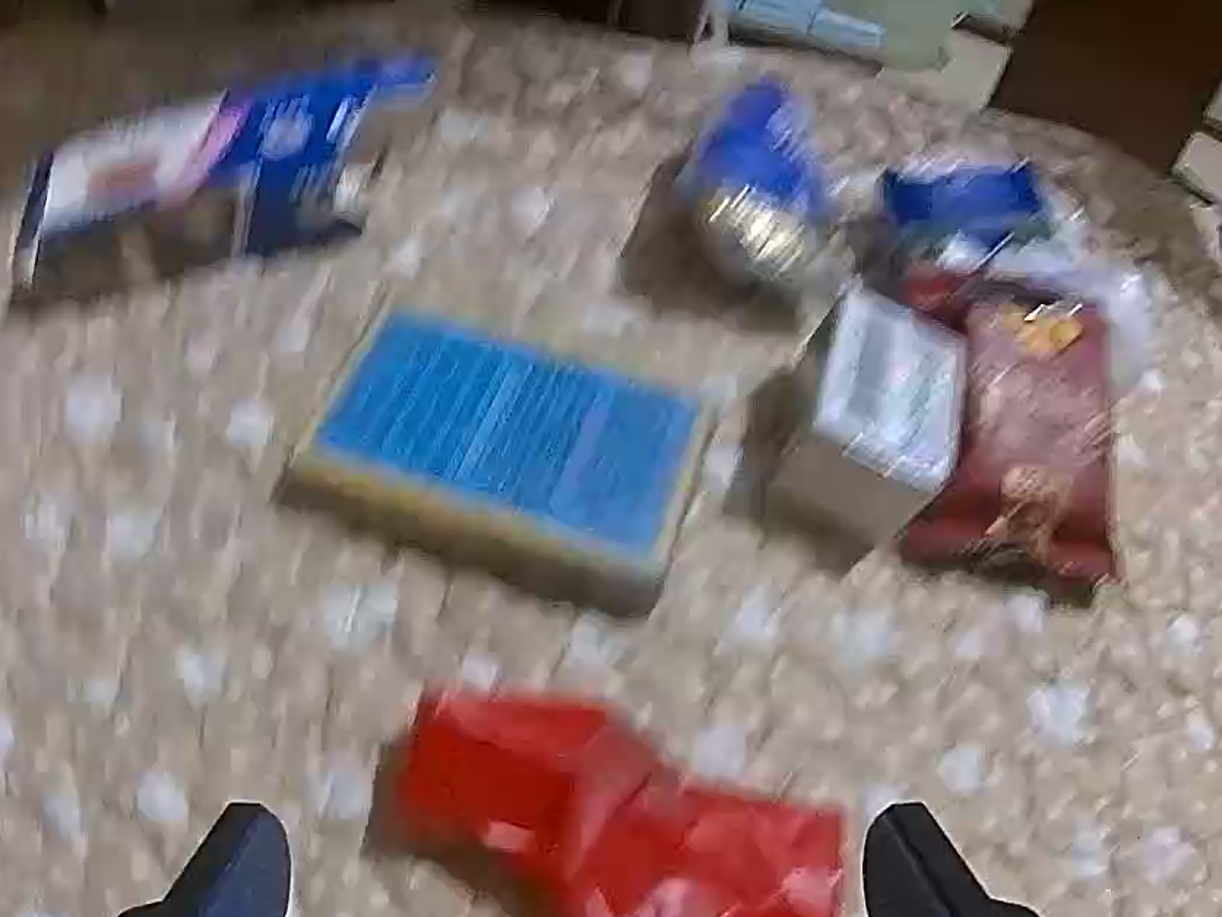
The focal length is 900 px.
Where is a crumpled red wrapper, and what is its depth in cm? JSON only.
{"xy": [632, 889], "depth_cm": 15.1}
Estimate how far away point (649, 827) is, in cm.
15.7
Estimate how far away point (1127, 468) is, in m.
0.244
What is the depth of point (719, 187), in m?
0.226
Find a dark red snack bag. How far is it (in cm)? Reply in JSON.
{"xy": [1028, 421], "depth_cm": 20.8}
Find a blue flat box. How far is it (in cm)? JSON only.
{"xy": [500, 433], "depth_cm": 19.6}
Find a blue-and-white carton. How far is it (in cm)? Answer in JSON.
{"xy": [206, 182], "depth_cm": 22.0}
